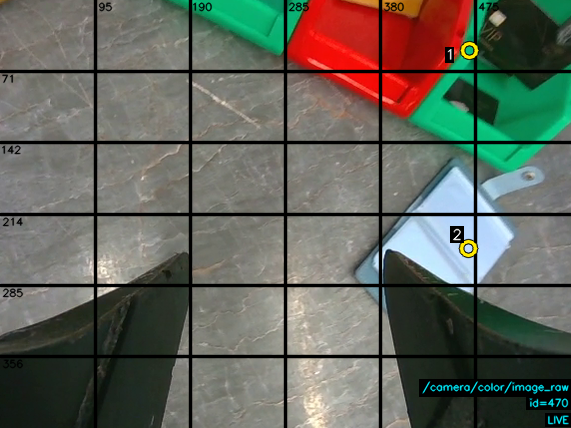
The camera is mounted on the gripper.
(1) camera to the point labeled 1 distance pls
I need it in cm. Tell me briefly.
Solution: Close to 29.8 centimetres.
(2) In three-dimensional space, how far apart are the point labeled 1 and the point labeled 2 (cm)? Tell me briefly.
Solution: That's roughly 17.7 centimetres.
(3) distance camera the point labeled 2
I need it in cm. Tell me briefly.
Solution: Around 36.7 centimetres.
